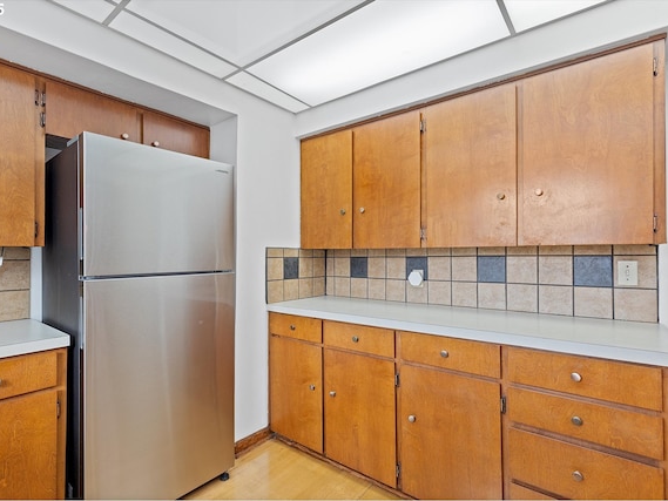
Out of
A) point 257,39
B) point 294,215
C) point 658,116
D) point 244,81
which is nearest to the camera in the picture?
point 658,116

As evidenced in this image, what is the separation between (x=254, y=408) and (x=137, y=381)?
3.02ft

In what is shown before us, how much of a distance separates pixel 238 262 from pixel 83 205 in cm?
92

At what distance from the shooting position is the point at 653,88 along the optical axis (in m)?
1.45

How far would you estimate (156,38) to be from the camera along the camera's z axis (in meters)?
1.67

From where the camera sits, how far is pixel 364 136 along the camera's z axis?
2304 millimetres

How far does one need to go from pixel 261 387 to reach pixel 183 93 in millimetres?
1839

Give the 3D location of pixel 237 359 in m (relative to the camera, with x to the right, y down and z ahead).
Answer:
(-0.60, 0.68, 2.20)

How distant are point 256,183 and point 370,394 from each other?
1456 mm

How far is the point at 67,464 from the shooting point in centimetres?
156

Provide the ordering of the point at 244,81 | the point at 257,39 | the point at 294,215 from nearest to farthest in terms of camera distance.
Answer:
the point at 257,39 → the point at 244,81 → the point at 294,215

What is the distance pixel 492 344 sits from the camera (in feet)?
4.96

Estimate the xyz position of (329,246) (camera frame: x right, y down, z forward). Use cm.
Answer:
(-3, -2, 247)

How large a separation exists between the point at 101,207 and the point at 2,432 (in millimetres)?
922

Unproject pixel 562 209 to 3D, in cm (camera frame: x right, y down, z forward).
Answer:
(103, -19, 164)

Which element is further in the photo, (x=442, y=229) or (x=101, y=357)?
(x=442, y=229)

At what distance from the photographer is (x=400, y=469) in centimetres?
178

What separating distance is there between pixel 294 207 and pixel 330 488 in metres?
1.76

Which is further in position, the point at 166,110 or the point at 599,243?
the point at 166,110

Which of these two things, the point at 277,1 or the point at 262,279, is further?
the point at 262,279

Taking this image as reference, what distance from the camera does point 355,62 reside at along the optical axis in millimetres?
1897

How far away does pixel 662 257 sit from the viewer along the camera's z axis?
162 cm

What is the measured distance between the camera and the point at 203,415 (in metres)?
1.82
